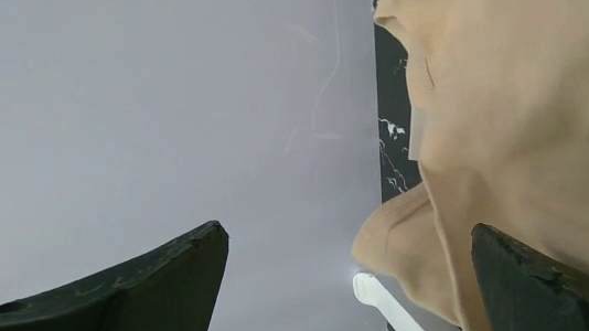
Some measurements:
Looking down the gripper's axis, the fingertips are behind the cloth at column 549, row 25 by 1.6 inches.
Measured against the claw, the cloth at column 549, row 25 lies right.
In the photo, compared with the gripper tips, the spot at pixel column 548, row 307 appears lower.
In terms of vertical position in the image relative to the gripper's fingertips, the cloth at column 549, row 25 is further up.
